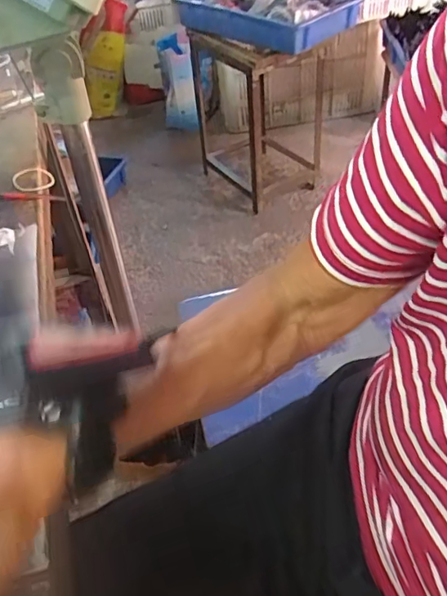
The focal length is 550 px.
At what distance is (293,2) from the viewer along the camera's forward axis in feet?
4.133

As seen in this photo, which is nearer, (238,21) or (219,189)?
(238,21)

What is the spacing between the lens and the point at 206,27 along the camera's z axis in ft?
4.530

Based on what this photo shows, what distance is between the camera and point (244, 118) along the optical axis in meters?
1.936

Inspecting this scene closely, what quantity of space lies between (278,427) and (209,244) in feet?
3.649

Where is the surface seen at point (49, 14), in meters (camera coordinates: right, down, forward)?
(-0.164, -0.267, 0.505)

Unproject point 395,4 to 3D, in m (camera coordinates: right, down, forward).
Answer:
(0.530, -0.906, 1.666)

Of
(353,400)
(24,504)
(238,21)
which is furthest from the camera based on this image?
(238,21)

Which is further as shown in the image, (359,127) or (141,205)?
(359,127)

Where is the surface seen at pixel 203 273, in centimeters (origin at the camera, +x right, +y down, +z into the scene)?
(-5.2, -6.6, 146.4)

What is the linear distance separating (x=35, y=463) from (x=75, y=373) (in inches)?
1.61

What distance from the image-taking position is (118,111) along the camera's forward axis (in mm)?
2176

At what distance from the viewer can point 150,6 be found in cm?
215.6

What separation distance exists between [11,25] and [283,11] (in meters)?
0.899

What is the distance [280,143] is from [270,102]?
140 mm

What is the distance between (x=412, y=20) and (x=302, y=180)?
0.518 metres

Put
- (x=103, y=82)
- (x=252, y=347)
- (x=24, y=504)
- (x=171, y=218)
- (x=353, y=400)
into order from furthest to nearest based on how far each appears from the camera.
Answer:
(x=103, y=82)
(x=171, y=218)
(x=353, y=400)
(x=252, y=347)
(x=24, y=504)

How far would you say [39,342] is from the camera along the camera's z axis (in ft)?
0.760

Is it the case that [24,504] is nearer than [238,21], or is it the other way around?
[24,504]

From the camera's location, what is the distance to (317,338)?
360 mm

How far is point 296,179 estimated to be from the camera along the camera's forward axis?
1.647 m

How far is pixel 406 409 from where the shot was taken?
314 mm

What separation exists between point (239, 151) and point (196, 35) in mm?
460
